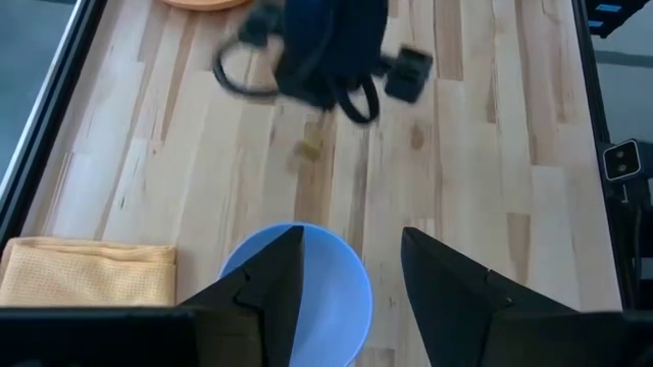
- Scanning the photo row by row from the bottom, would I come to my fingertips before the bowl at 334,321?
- no
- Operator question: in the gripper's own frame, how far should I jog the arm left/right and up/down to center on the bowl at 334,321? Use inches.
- 0.2in left, 8.4in down
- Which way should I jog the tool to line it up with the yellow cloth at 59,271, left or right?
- left
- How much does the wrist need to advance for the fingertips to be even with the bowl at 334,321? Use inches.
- 7.8in
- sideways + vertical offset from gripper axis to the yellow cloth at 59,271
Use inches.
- 12.0in left, 6.1in down
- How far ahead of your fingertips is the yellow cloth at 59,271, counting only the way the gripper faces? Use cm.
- 20.7cm
